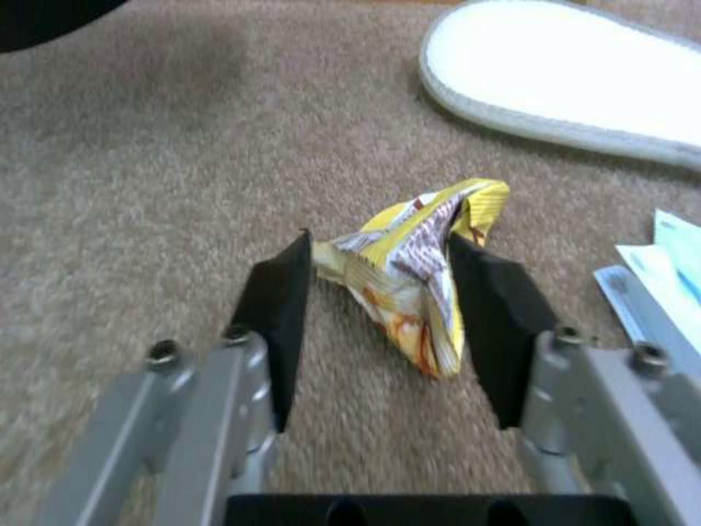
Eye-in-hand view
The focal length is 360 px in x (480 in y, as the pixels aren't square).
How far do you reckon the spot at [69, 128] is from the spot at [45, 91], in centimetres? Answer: Approximately 4.7cm.
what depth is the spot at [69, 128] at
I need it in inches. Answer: I'd estimate 8.8in.
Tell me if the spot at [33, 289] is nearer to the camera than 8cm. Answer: No
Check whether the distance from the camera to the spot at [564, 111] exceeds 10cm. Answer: Yes
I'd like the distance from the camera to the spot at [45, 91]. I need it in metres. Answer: That's 0.246m.
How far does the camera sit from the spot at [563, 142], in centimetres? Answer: 22.9cm from the camera.
